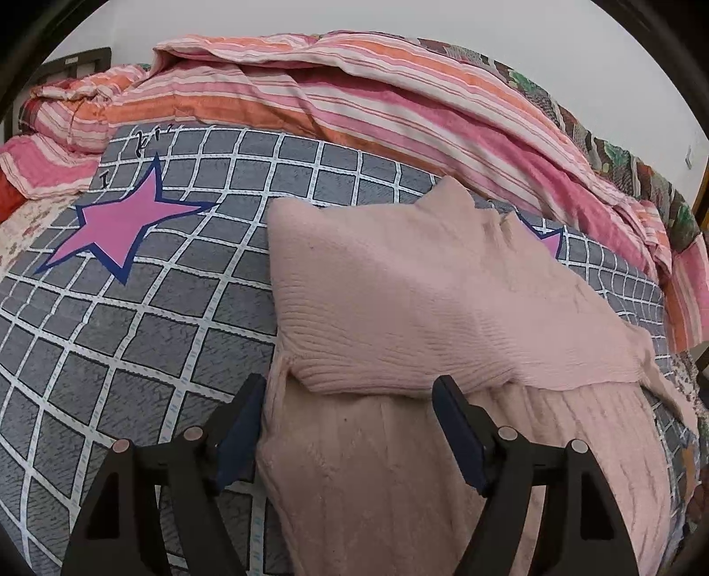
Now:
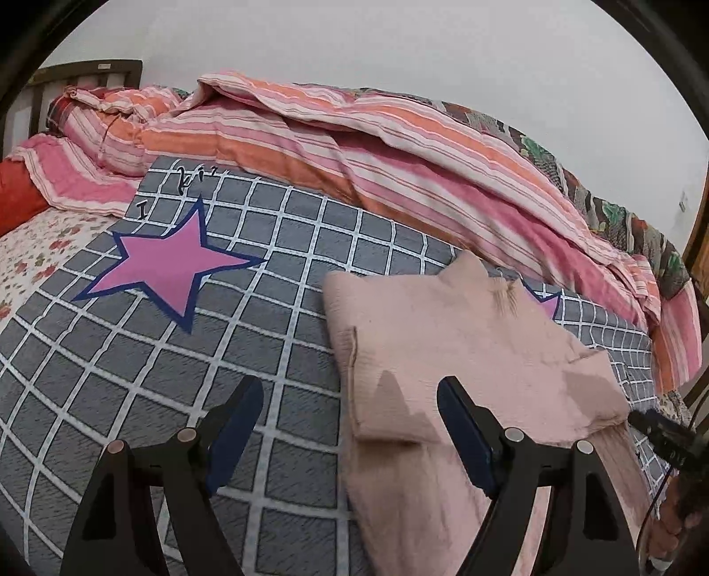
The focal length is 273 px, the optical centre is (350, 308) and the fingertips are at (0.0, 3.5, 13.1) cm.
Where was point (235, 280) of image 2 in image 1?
[182, 226]
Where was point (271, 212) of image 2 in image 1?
[225, 156]
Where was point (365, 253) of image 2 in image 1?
[328, 185]
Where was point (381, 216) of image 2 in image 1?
[347, 146]
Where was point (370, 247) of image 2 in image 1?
[333, 179]
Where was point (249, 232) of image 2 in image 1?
[204, 179]
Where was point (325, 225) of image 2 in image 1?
[282, 161]
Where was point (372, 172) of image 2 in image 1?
[335, 104]
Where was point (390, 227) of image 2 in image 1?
[356, 156]
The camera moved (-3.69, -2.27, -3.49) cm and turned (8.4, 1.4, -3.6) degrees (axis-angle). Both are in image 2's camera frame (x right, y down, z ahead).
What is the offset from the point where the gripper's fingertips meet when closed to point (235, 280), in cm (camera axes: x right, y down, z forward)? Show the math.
Match in image 1: (182, 226)
Lens distortion: too large to triangulate
Depth by eye ≈ 22.3 cm
Right of the camera ≈ -10.1 cm
Down from the camera ≈ -2.5 cm
From the fingertips = (right, down, depth) − fingertips = (-10.1, -2.5, 22.3) − (0.0, 3.5, 13.1) = (-10.1, -6.0, 9.2) cm
Would closing now pinch that exact spot? no
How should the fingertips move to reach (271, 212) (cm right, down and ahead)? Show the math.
Match in image 1: (225, 156)
Lens distortion: too large to triangulate
Depth by eye ≈ 27.4 cm
Right of the camera ≈ -8.6 cm
Down from the camera ≈ -10.4 cm
From the fingertips = (right, down, depth) − fingertips = (-8.6, -10.4, 27.4) − (0.0, 3.5, 13.1) = (-8.6, -13.9, 14.3) cm
Would closing now pinch that exact spot? no
